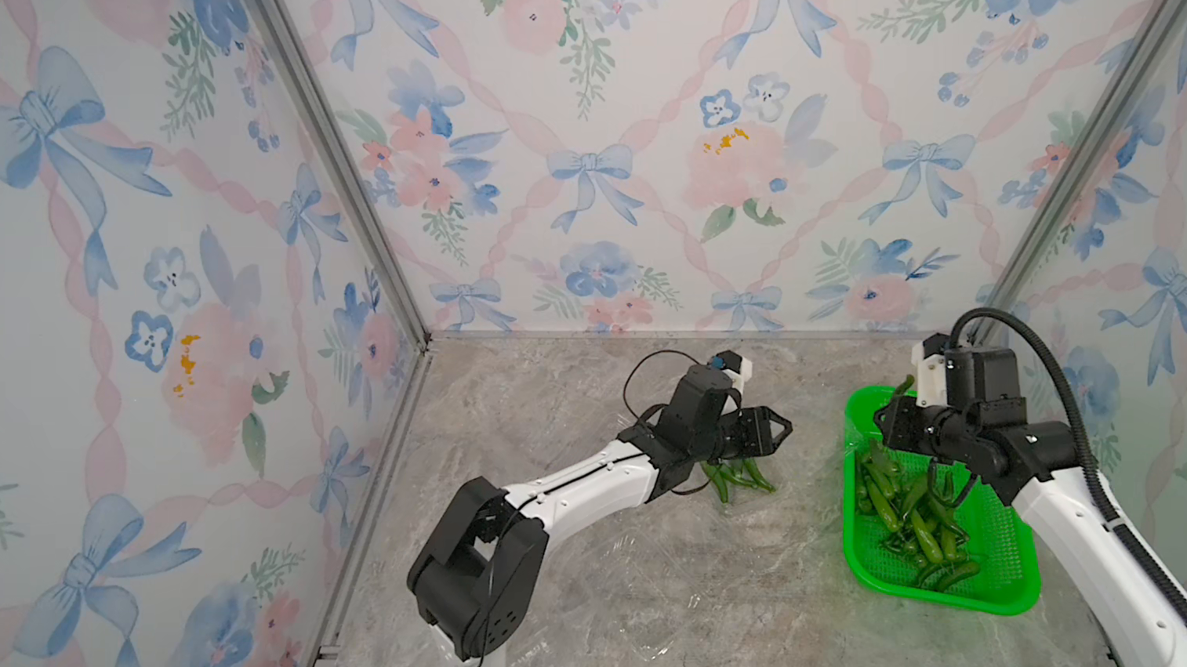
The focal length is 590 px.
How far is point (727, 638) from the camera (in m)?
0.851
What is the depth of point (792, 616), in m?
0.874
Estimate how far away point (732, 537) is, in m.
0.953
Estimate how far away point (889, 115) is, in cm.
91.5
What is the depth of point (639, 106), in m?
0.909
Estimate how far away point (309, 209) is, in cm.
89.2
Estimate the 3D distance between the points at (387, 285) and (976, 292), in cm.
116.3
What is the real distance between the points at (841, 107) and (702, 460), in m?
0.594
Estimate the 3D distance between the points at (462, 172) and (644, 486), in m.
0.672
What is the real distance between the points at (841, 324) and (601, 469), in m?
0.828
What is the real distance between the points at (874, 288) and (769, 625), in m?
0.697
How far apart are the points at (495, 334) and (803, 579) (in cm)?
79.5
